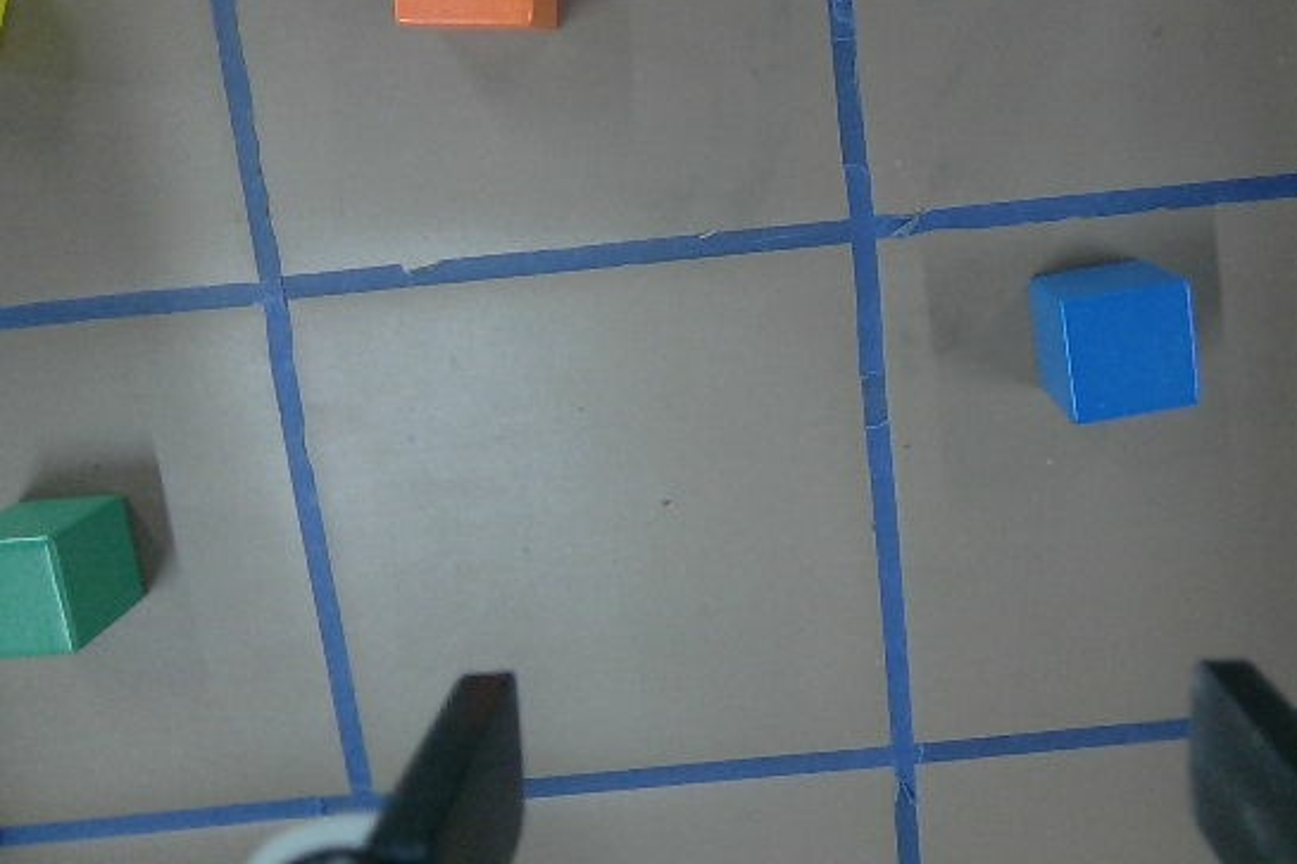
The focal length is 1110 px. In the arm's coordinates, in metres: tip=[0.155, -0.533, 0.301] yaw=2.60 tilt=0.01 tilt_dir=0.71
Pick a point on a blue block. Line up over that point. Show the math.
Blue block: at (1112, 327)
Going straight down, the gripper lands at: (798, 345)
Gap right in the image ≈ 0.116 m
Gap up in the image ≈ 0.014 m
Image right, in the arm's axes = (cos(yaw), sin(yaw)) = (cos(2.60), sin(2.60)) = (-0.857, 0.516)
Image up, in the arm's axes = (-sin(yaw), cos(yaw)) = (-0.516, -0.857)
Move = gap right * image right + gap up * image up = 0.116 * (-0.857, 0.516) + 0.014 * (-0.516, -0.857) = (-0.107, 0.048) m
Target = tip + move = (0.155, -0.533) + (-0.107, 0.048) = (0.048, -0.485) m
Length of the move = sqrt((-0.107)^2 + 0.048^2) = 0.117 m
Lined up to begin with (within 0.02 m)? 0.117 >= 0.02, so no
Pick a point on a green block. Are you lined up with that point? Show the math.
Green block: at (72, 579)
Going straight down, the gripper lands at: (798, 345)
Gap right in the image ≈ -0.289 m
Gap up in the image ≈ -0.082 m
Image right, in the arm's axes = (cos(yaw), sin(yaw)) = (cos(2.60), sin(2.60)) = (-0.857, 0.516)
Image up, in the arm's axes = (-sin(yaw), cos(yaw)) = (-0.516, -0.857)
Move = gap right * image right + gap up * image up = -0.289 * (-0.857, 0.516) + (-0.082) * (-0.516, -0.857) = (0.290, -0.079) m
Target = tip + move = (0.155, -0.533) + (0.290, -0.079) = (0.445, -0.612) m
Length of the move = sqrt(0.290^2 + (-0.079)^2) = 0.301 m
Lined up (within 0.02 m)? 0.301 >= 0.02, so no
